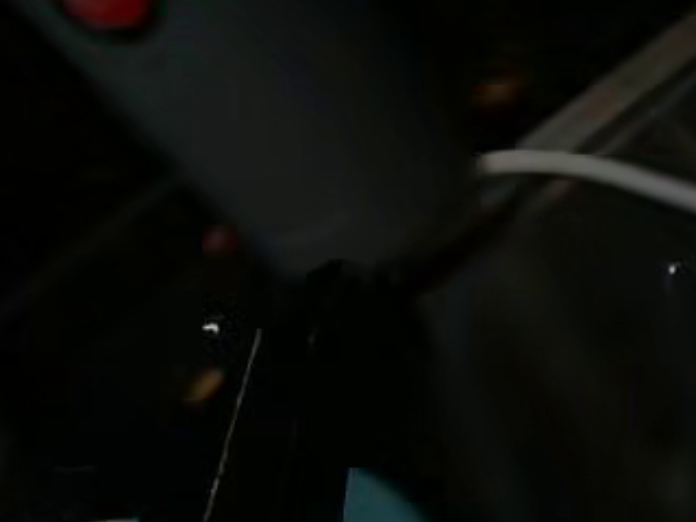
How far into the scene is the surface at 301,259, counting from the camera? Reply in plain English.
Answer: The camera is separated from the surface at 301,259 by 36.4 centimeters.
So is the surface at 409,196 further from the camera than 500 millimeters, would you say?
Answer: No.
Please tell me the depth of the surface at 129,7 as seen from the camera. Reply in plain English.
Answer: The distance from the camera to the surface at 129,7 is 30.7 centimeters.
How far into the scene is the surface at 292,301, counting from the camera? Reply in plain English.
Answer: Seen from the camera, the surface at 292,301 lies at a depth of 9.3 centimeters.
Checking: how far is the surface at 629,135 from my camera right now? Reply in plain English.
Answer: In this image, the depth of the surface at 629,135 is roughly 38.9 centimeters.
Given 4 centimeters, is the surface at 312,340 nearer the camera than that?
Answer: No.
